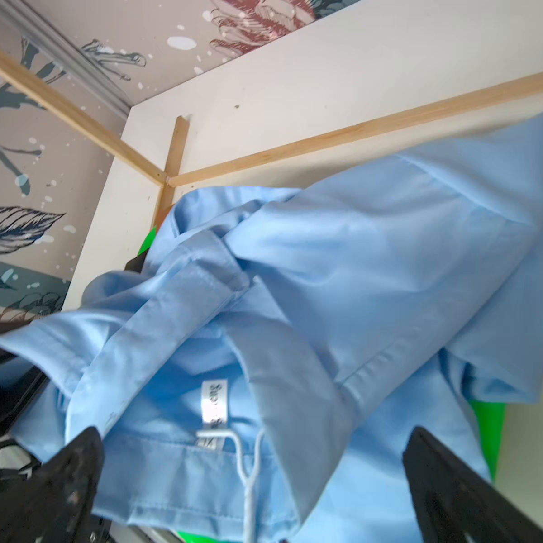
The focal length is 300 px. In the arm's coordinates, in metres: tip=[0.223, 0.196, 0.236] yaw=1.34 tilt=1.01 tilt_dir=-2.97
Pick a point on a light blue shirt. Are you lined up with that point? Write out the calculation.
Light blue shirt: at (372, 297)
Going straight down, the gripper lands at: (355, 431)
Offset right in the image: about 0.026 m
Offset up in the image: about 0.067 m
Image right, in the arm's axes = (cos(yaw), sin(yaw)) = (cos(1.34), sin(1.34)) = (0.229, 0.973)
Image up, in the arm's axes = (-sin(yaw), cos(yaw)) = (-0.973, 0.229)
Move = offset right * image right + offset up * image up = 0.026 * (0.229, 0.973) + 0.067 * (-0.973, 0.229) = (-0.059, 0.041) m
Goal = tip + move = (0.223, 0.196) + (-0.059, 0.041) = (0.164, 0.237) m
Length of the move = sqrt((-0.059)^2 + 0.041^2) = 0.072 m
Lined up (within 0.02 m)? 0.072 >= 0.02, so no
